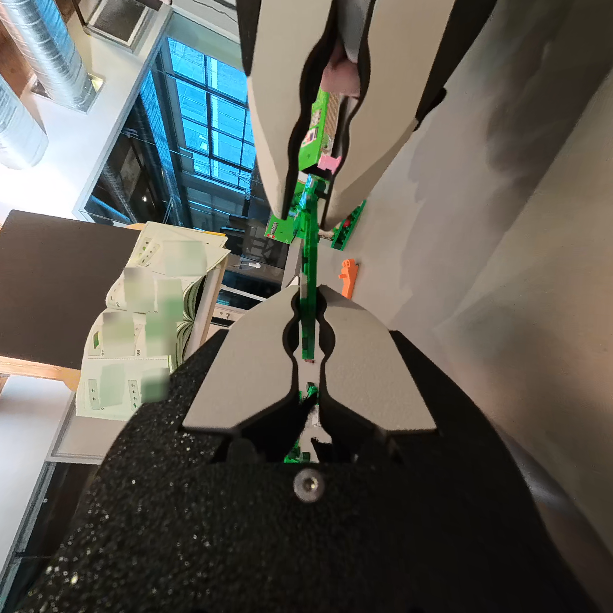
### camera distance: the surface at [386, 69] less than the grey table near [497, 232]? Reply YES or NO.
YES

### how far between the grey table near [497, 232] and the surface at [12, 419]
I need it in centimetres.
Estimated: 453.4 centimetres.

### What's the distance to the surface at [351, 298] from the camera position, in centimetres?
Depth: 26.5 centimetres.

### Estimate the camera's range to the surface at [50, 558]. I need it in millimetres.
2810 millimetres, roughly.

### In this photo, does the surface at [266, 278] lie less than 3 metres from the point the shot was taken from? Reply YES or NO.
NO

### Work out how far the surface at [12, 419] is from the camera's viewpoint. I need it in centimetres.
The camera is 286.7 centimetres from the surface at [12, 419].

